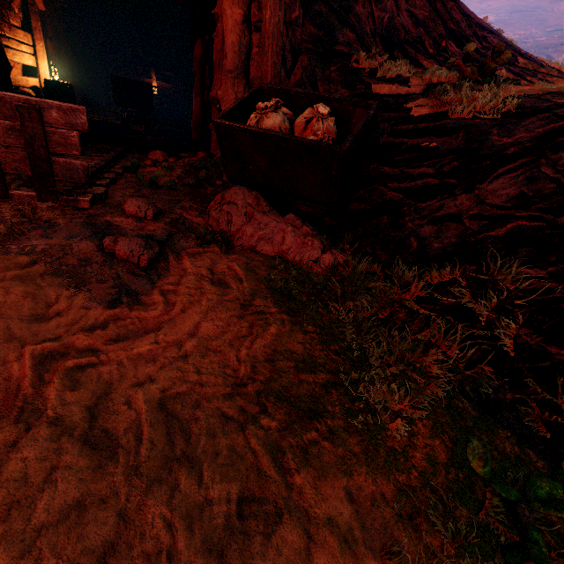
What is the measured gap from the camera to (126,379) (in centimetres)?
169

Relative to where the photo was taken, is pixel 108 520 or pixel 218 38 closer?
pixel 108 520

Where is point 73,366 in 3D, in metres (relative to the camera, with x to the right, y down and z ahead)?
(-1.24, 0.50, 1.68)

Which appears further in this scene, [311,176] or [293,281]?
[311,176]

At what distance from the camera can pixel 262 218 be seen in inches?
118

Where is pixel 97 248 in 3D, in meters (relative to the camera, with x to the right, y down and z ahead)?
(-1.64, -0.30, 2.50)

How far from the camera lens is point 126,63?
55.1ft

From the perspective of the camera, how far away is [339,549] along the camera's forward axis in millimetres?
1170

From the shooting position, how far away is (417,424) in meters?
1.71

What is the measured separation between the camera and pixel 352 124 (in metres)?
3.27

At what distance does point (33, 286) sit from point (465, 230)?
3503 millimetres

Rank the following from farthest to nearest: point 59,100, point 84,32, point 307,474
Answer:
point 84,32 > point 59,100 > point 307,474

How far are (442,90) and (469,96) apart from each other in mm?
496

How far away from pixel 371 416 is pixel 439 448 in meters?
0.40

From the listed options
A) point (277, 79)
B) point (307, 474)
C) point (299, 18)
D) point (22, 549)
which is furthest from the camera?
point (299, 18)

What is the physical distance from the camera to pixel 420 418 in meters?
1.74

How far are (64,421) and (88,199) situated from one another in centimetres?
217

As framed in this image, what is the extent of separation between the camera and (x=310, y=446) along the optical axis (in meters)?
1.53

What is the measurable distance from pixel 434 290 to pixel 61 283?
3016 mm

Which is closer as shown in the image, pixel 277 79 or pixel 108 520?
pixel 108 520

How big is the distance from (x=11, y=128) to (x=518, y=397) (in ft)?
14.2

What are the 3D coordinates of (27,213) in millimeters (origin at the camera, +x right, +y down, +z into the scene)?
(-2287, -614, 2537)

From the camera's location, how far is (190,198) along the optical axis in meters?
3.69
